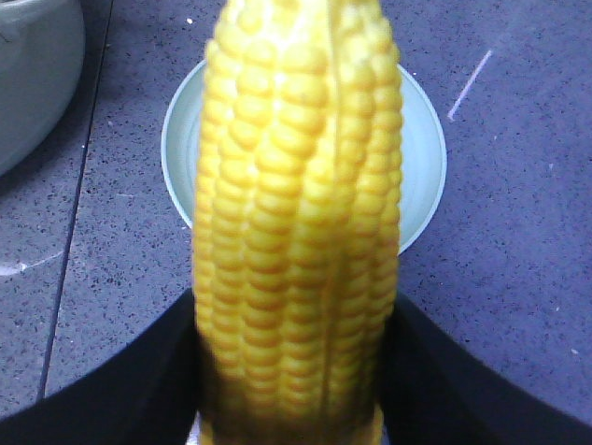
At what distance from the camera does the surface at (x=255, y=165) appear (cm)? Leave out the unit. 8.2
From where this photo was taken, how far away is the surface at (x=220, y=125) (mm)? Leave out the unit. 84
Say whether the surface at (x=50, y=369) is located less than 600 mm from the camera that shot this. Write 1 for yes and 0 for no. 1
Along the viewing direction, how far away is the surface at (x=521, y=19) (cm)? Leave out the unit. 40.3
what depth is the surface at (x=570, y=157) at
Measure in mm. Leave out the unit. 361
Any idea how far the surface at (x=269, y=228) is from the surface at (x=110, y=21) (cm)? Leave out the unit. 35.5
